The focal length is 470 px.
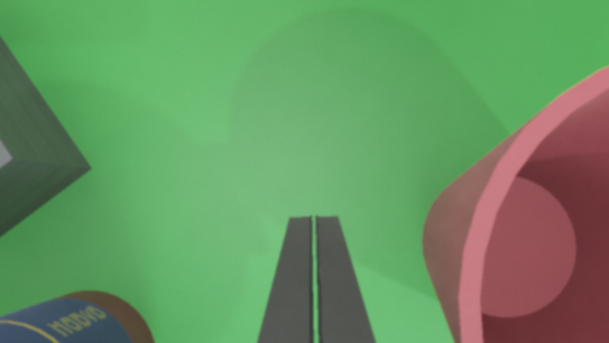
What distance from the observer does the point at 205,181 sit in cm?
17.6

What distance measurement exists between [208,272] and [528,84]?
0.449 ft

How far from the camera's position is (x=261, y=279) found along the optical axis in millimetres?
172

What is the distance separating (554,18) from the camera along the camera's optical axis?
169mm

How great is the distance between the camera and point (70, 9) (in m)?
0.184

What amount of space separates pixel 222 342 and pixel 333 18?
0.127 meters

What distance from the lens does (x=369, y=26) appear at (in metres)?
0.174

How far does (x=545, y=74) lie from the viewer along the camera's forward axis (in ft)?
0.551

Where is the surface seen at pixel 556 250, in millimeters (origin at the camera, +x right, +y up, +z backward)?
(88, -27, -160)

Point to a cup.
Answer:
[568,230]

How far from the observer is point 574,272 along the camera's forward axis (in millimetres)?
158

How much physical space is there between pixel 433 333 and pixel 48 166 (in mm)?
143

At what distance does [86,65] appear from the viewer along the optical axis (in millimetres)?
182

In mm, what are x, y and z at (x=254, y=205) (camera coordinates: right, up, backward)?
(-19, -13, -174)

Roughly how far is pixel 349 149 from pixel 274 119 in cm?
3.0
